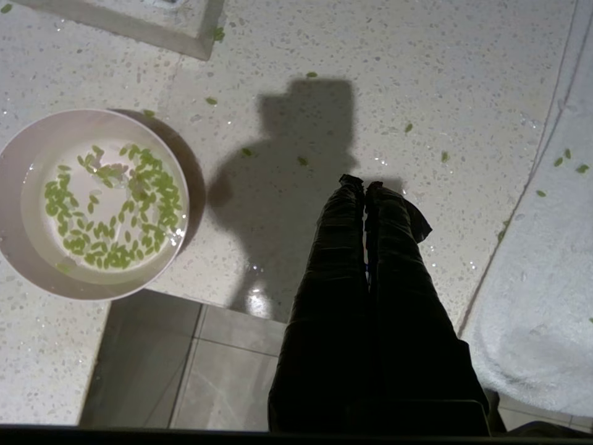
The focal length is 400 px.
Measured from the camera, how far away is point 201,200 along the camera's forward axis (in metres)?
0.322

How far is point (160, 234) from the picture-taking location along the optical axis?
0.307 m

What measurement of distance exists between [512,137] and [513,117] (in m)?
0.018

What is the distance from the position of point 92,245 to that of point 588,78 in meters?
0.426

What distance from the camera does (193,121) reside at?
325 millimetres

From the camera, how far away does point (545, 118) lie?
13.17 inches

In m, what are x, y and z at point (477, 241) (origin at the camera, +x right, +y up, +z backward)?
(0.156, -0.016, -0.328)

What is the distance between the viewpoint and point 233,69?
0.327 metres

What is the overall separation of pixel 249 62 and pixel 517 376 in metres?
0.348

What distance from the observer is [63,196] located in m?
0.303

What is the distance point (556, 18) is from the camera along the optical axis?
1.088ft

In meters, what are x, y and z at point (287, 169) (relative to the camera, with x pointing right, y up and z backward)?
(-0.005, 0.043, -0.325)

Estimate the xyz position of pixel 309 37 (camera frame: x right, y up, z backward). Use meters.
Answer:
(0.012, 0.153, -0.330)

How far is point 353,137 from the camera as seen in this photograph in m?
0.330

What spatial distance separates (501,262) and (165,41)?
321 mm

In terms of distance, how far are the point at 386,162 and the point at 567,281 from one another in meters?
0.186

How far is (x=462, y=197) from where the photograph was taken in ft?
1.090

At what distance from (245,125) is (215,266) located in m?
0.116
